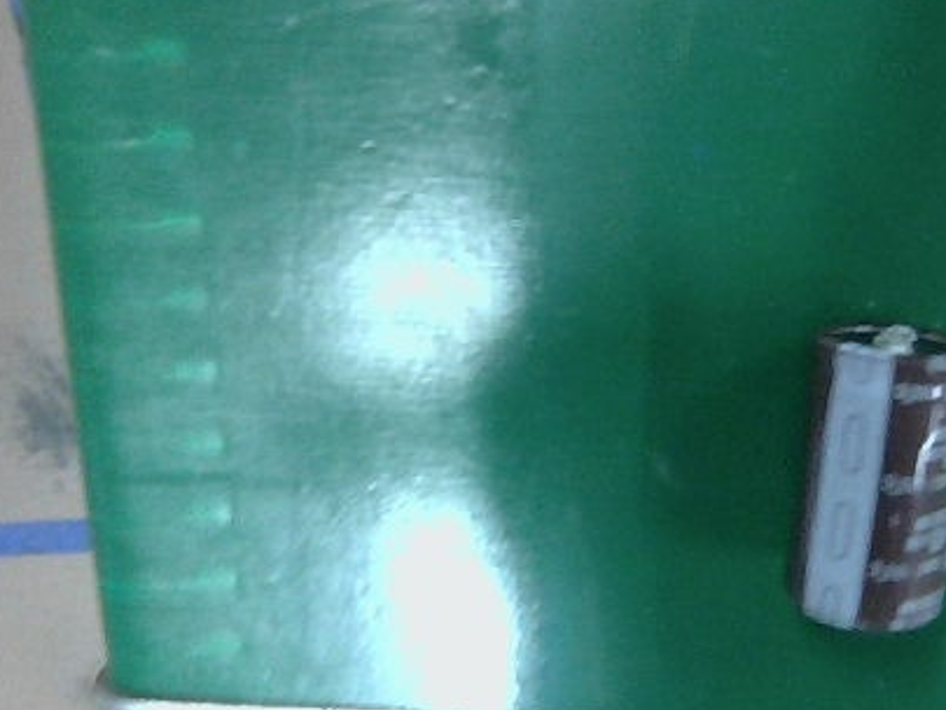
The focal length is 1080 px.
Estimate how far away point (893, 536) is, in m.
0.21
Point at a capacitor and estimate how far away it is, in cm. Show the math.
Location: (895, 386)
Opposite edges: (873, 631), (904, 325)
Size in pixels = √((904 − 873)² + (631 − 325)²) = 308 px
Actual size ≈ 6.1 cm
Distance = focal length × actual size / size in pixels = 1080 × 6.1 / 308 = 21.4 cm
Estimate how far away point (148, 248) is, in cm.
20.0
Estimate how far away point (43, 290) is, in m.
0.27
